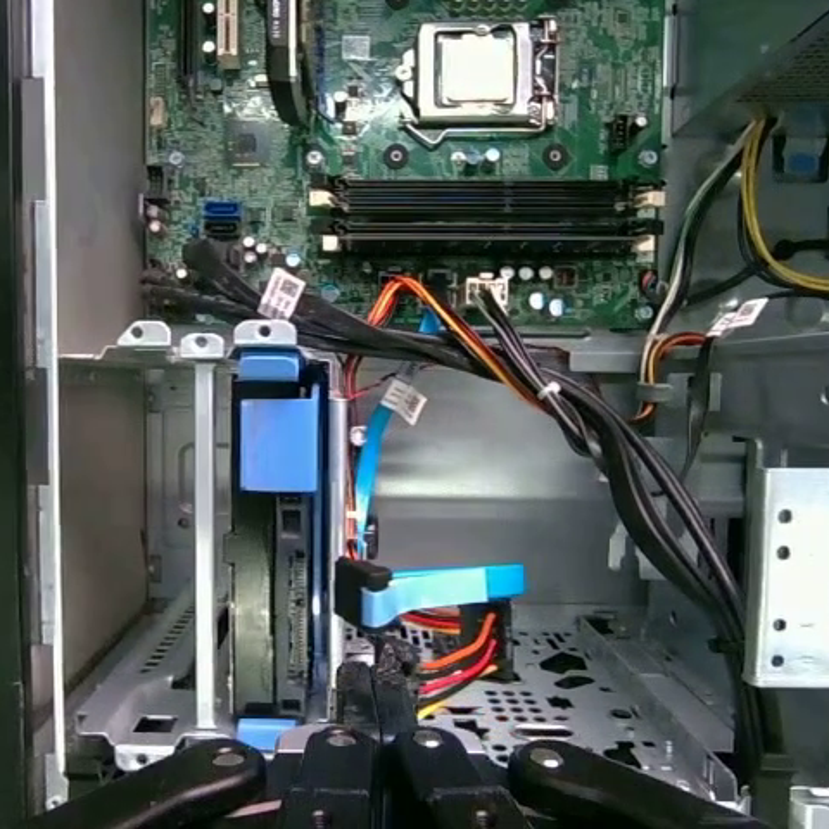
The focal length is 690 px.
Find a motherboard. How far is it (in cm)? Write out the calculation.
Location: (461, 145)
Edges: (146, 160), (659, 165)
Size in pixels = √((659 − 146)² + (165 − 160)²) = 513 px
True size ≈ 24.2 cm
Depth = focal length × true size / size in pixels = 690 × 24.2 / 513 = 32.5 cm
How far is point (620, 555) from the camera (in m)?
0.288
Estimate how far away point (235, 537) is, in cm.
19.9
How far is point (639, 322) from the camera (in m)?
0.324
